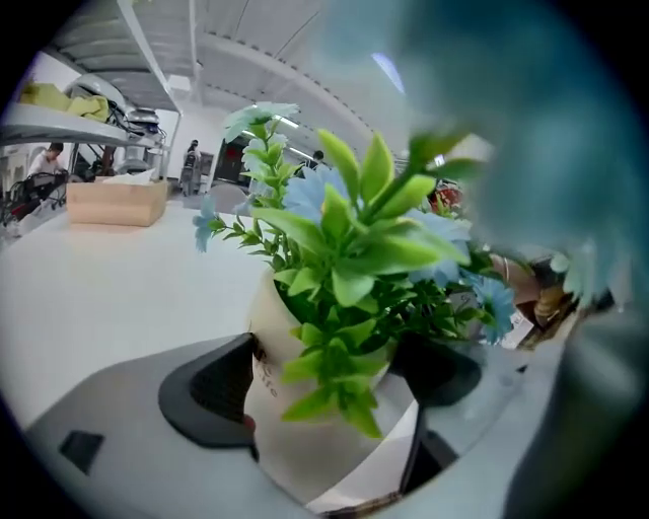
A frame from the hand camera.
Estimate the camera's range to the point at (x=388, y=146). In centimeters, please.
Depth: 331.3 centimeters.
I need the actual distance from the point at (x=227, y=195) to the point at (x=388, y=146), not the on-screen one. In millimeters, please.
My estimate is 4140 millimeters.
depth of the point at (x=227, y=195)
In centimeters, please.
It's 92.0 centimeters away.
